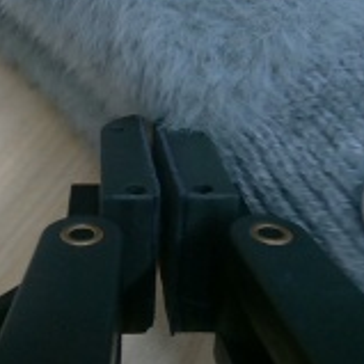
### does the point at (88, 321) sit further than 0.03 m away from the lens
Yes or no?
Yes.

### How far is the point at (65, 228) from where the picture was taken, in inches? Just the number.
3.1

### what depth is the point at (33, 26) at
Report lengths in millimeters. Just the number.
119

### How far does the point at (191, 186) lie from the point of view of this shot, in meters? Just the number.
0.086

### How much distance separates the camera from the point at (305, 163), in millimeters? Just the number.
110

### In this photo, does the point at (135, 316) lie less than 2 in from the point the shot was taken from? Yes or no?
No.

